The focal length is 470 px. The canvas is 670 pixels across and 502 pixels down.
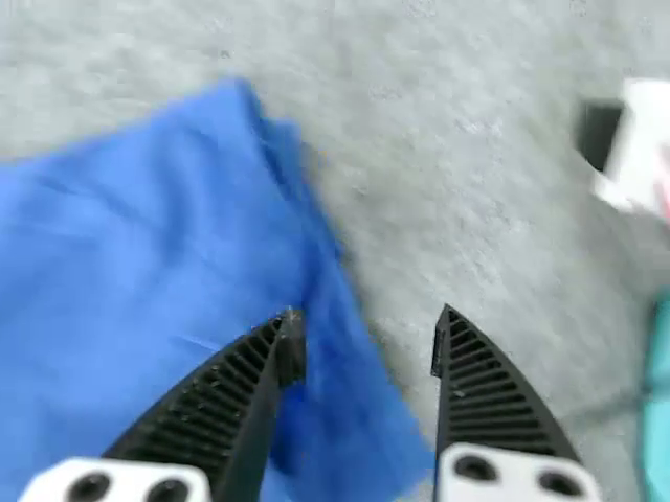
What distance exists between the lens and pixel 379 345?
0.20m

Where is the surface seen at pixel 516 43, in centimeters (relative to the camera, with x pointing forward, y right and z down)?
(25.3, 10.2, -10.7)

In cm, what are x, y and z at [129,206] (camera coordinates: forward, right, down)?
(18.6, -7.5, -1.6)

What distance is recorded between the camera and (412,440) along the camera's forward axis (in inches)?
7.83

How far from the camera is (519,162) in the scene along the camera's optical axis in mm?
237

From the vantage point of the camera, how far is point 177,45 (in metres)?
0.21

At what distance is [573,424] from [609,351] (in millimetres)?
39

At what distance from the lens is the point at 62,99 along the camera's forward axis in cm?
19.9

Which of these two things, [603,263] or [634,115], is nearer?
[634,115]

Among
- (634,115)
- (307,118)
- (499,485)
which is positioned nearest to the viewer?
(499,485)

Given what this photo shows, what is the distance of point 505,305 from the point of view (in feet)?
0.72

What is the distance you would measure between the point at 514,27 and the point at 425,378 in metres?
0.19

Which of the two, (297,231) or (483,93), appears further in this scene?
(483,93)

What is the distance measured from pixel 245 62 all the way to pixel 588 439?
0.765 feet

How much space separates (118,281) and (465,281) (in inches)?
5.82

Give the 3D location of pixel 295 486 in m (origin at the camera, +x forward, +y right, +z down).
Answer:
(0.182, -0.010, 0.092)

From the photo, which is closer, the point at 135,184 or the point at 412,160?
the point at 135,184

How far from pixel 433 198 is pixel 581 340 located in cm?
9.7

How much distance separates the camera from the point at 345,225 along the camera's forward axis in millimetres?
213

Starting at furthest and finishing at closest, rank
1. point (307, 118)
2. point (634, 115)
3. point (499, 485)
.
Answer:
1. point (307, 118)
2. point (634, 115)
3. point (499, 485)

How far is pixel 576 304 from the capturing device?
0.23 metres

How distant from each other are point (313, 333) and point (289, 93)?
0.358ft

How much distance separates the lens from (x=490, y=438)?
3.32 inches
